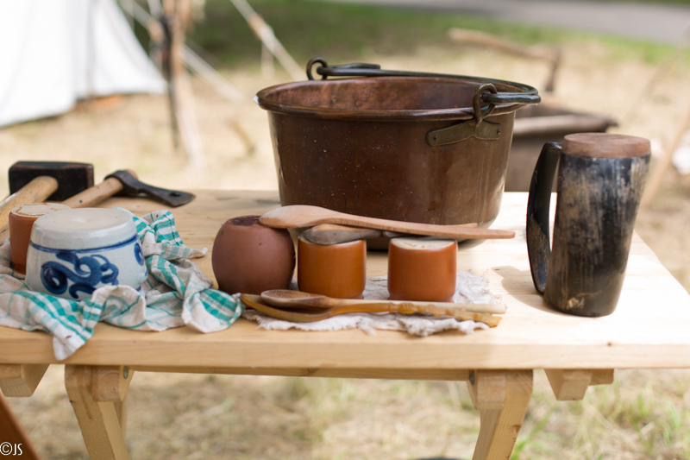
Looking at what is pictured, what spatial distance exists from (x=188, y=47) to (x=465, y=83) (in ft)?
18.8

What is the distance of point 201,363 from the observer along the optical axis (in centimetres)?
72

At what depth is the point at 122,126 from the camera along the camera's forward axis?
4266 mm

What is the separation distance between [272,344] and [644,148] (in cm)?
50

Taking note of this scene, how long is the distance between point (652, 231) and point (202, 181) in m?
2.31

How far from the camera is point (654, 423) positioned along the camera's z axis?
63.6 inches

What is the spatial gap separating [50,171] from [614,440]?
60.7 inches

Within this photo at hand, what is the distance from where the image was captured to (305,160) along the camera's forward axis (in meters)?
0.93

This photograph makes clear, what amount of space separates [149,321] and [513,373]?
47 centimetres

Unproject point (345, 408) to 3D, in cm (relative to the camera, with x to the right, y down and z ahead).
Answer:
(0, 54, 177)

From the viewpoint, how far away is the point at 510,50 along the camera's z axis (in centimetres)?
252

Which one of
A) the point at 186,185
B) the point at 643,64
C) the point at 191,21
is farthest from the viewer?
the point at 643,64

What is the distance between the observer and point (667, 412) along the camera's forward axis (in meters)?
1.65

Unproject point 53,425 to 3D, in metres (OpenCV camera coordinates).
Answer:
(-0.83, 0.56, 1.68)

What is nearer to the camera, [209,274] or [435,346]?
[435,346]

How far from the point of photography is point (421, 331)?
28.6 inches

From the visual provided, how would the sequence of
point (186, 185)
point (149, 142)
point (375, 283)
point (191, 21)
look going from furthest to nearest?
point (191, 21)
point (149, 142)
point (186, 185)
point (375, 283)

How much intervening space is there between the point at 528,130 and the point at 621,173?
135cm

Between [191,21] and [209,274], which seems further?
[191,21]

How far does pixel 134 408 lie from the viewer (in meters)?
1.76

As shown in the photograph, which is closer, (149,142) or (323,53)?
(149,142)

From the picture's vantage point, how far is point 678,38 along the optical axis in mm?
6672

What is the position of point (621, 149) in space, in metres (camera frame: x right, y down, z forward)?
(0.32, -0.09, 0.69)
